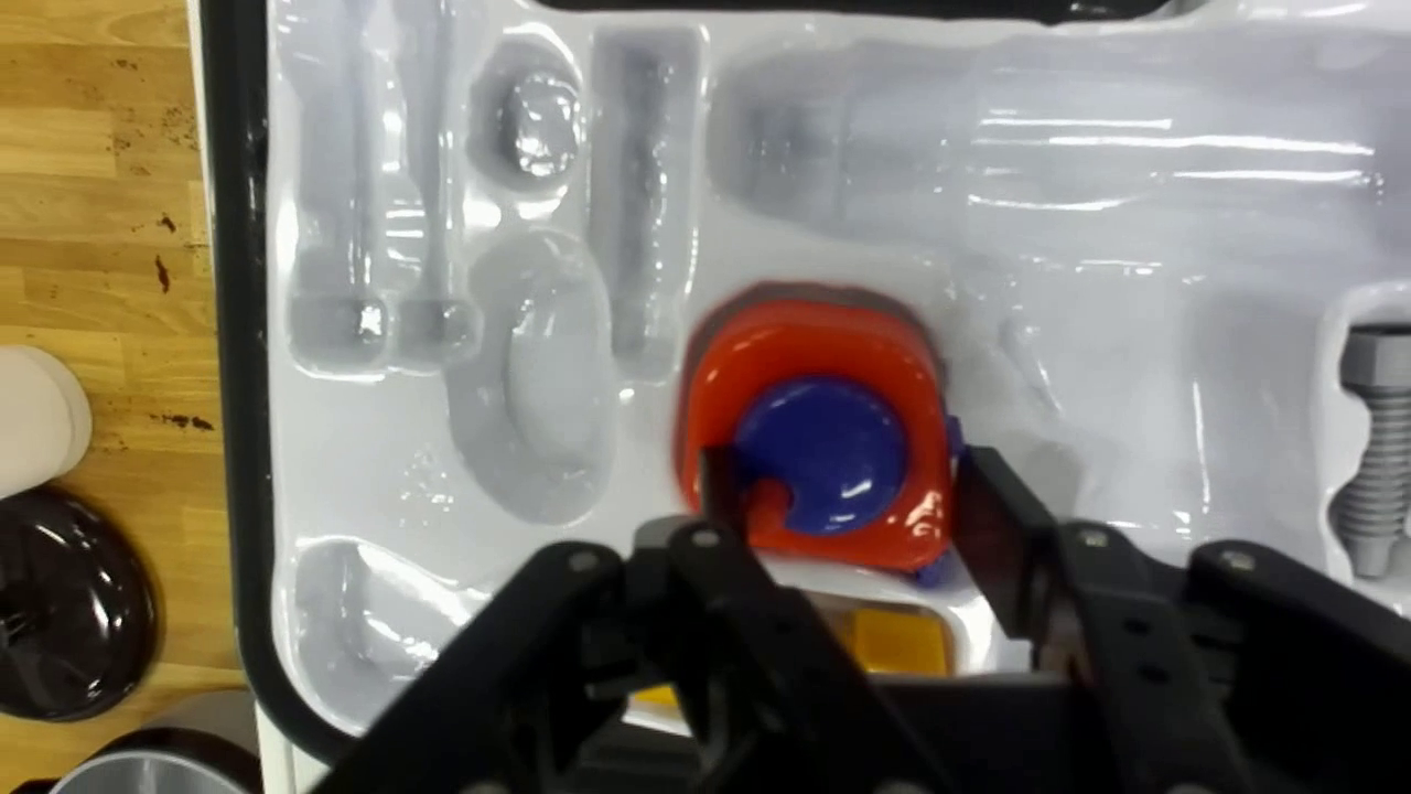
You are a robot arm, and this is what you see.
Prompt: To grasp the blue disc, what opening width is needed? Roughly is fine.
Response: about 3 cm

